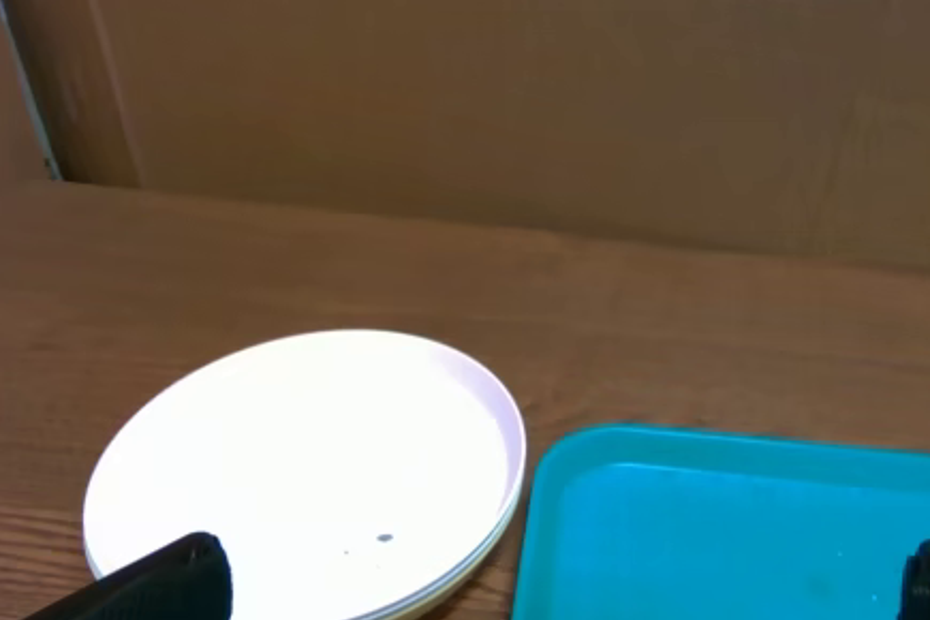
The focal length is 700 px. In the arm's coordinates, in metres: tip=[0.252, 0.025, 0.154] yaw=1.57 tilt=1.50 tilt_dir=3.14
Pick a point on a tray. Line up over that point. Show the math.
Tray: pixel (719, 546)
Going straight down, the gripper lands: below the picture
Gap right in the picture: about 0.084 m
Gap up in the picture: about 0.158 m
Picture right, in the arm's axes = (cos(yaw), sin(yaw)) = (cos(1.57), sin(1.57)) = (0.001, 1.000)
Picture up, in the arm's axes = (-sin(yaw), cos(yaw)) = (-1.000, 0.001)
Move = gap right * picture right + gap up * picture up = 0.084 * (0.001, 1.000) + 0.158 * (-1.000, 0.001) = (-0.158, 0.084) m
New position = tip + move = (0.252, 0.025) + (-0.158, 0.084) = (0.094, 0.109) m
Distance to move = sqrt((-0.158)^2 + 0.084^2) = 0.179 m
Lined up before the move (within 0.02 m)? 0.179 >= 0.02, so no
